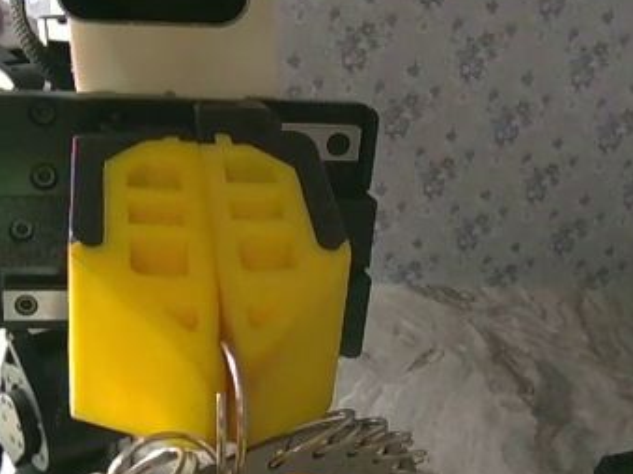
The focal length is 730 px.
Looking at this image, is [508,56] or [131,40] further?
[508,56]

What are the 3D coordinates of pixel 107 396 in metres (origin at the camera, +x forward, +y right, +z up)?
(0.120, -0.036, -0.027)

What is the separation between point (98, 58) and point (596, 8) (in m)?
0.645

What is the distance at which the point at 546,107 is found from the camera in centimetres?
76.1

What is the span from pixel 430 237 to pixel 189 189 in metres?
0.699

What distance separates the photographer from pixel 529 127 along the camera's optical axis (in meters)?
0.771

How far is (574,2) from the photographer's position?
0.706m

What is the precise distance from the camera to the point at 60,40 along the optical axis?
0.839 ft

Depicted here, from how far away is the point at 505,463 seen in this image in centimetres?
58.8

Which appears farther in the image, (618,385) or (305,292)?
(618,385)

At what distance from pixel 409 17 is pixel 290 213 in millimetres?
579

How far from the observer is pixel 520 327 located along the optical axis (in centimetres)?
74.8

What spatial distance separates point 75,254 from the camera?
11.8 cm

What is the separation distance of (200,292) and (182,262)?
1.0cm

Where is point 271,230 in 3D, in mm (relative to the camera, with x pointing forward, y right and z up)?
(133, -8, 1)

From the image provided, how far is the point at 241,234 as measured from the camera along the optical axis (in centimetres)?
13.1

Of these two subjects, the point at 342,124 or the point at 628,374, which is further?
the point at 628,374
